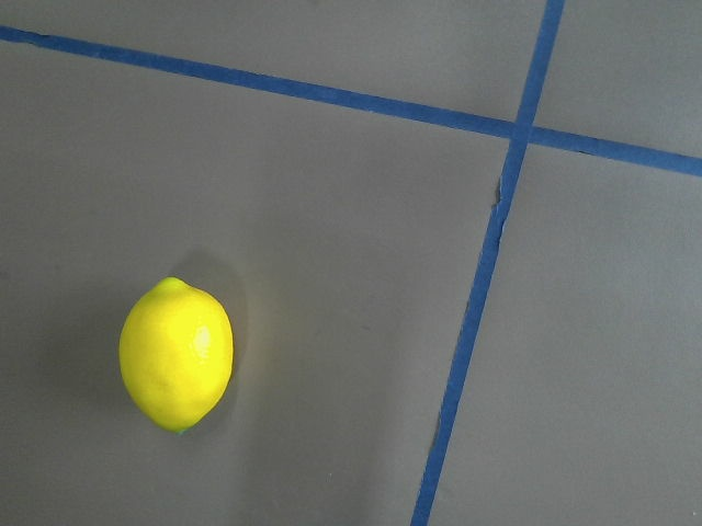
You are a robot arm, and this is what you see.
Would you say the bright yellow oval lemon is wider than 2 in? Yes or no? Yes.
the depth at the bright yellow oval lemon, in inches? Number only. 11.3
